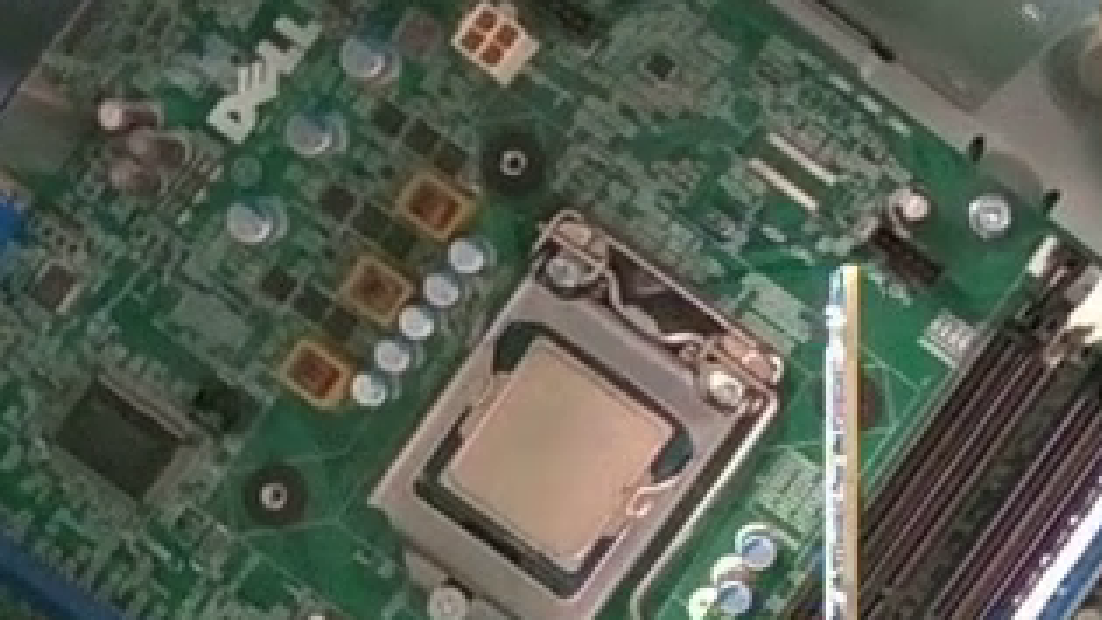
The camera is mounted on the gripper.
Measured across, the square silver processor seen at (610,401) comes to 50 millimetres.
